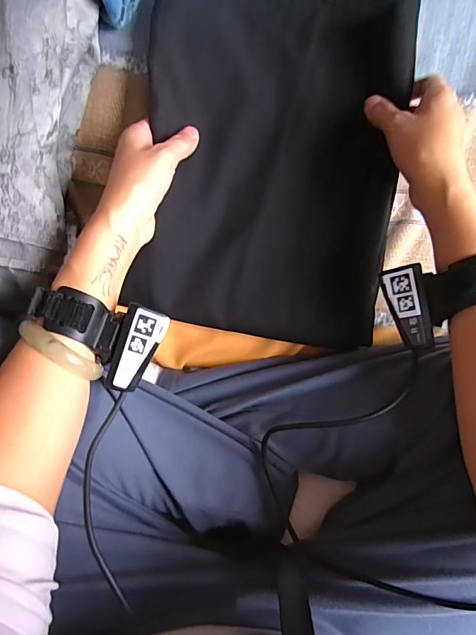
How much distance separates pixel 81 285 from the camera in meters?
0.308

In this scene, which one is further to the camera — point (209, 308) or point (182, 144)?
point (209, 308)

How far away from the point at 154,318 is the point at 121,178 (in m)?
0.112

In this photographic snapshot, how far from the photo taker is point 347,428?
37.7 centimetres

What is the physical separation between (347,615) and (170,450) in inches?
8.10

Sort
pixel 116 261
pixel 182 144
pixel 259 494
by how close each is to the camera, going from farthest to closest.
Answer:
pixel 259 494
pixel 182 144
pixel 116 261

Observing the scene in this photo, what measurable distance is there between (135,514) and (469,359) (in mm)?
313

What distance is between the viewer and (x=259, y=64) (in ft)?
1.326

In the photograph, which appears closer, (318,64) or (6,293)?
(6,293)

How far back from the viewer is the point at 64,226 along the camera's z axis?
0.366m

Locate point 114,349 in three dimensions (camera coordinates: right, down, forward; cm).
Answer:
(-9.5, 2.5, 31.8)

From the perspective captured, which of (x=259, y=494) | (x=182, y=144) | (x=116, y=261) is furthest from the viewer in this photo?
(x=259, y=494)

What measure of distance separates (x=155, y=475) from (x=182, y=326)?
0.485 feet

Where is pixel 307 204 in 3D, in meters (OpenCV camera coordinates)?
(0.065, -0.106, 0.405)

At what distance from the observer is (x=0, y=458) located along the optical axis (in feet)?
0.859

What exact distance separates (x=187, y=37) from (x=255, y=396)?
0.335 meters

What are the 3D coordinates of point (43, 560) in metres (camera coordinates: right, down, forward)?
(-0.124, 0.155, 0.253)

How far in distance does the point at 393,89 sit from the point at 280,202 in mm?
139

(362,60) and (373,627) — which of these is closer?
(373,627)

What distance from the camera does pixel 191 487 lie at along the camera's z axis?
375 millimetres

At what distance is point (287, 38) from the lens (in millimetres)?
405

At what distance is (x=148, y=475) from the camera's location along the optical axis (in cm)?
36.4

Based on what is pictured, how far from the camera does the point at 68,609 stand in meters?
0.321
